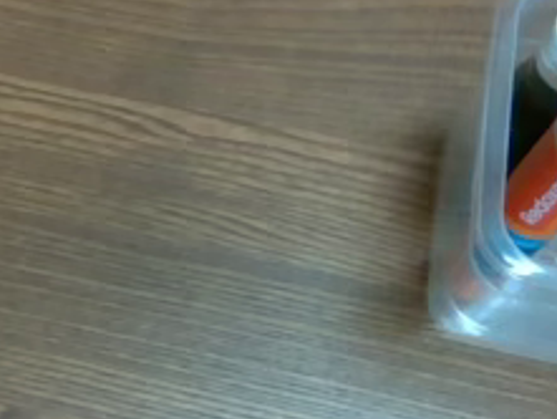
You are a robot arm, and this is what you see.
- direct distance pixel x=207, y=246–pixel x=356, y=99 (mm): 112
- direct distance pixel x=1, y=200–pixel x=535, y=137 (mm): 234
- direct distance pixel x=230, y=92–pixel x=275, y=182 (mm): 55
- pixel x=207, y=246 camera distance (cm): 38.1
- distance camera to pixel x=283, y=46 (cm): 43.6
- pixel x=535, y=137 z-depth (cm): 34.1
